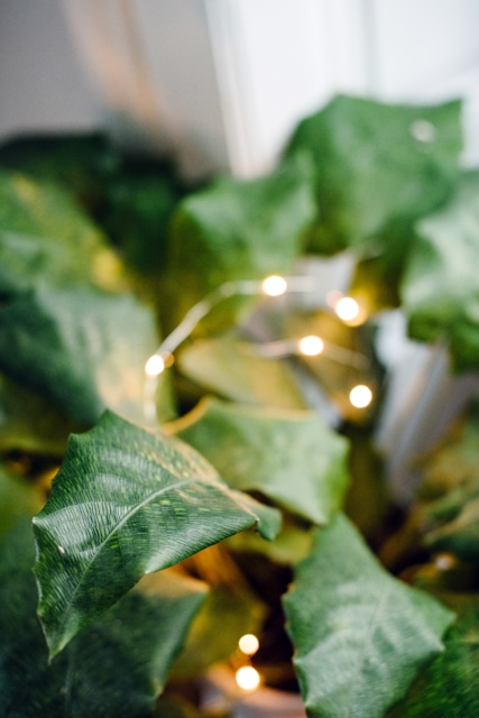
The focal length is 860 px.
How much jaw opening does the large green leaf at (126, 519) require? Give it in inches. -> 2.9 inches
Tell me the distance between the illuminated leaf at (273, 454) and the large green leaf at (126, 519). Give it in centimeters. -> 12.7 centimeters
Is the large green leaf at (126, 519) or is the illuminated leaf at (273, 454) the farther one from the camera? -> the illuminated leaf
